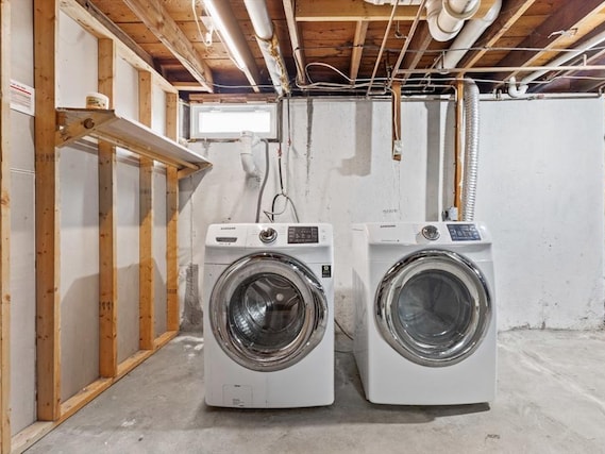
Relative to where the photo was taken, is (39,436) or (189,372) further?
(189,372)

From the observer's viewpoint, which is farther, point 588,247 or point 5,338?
point 588,247

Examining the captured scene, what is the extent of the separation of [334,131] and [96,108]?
197 cm

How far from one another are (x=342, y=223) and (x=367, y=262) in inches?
47.5

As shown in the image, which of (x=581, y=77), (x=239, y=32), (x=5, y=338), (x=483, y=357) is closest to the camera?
(x=5, y=338)

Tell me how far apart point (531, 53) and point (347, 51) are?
1.40 m

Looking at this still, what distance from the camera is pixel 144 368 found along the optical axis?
2.34 metres

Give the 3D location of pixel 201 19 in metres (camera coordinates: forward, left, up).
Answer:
(2.06, 0.64, 1.31)

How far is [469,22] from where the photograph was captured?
6.51 feet

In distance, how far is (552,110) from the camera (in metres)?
2.97

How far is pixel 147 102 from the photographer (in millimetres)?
2567

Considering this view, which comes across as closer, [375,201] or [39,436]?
[39,436]

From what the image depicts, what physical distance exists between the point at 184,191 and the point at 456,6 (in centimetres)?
252

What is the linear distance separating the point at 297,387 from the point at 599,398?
1.81 m

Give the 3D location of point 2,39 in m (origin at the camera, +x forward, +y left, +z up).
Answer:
(1.41, 1.28, 0.80)

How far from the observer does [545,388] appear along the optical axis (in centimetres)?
203

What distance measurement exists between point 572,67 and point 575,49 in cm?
19

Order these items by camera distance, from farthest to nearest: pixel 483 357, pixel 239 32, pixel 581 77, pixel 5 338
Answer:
1. pixel 581 77
2. pixel 239 32
3. pixel 483 357
4. pixel 5 338

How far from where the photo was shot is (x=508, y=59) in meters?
2.76

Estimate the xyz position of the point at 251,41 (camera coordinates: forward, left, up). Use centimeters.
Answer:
(256, 40, 145)

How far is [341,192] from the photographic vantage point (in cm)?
305

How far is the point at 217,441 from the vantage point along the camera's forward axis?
1595 millimetres

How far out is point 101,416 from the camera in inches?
70.4
